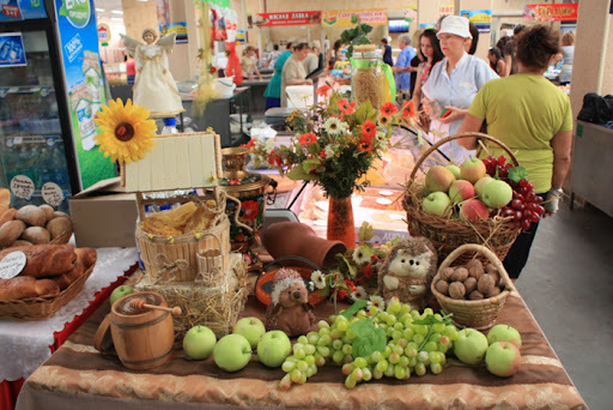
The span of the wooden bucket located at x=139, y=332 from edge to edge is 0.5 feet.
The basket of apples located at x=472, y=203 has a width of 1.0 feet.
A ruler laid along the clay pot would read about 0.7 feet.
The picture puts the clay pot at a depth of 6.1 feet.
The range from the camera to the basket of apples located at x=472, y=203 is 5.5 feet.
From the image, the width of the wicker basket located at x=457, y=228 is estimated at 0.9 feet.
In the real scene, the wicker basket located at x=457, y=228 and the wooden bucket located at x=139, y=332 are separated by 2.4 feet, point to point.
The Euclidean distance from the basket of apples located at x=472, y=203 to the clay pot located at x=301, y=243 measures 1.5 feet.
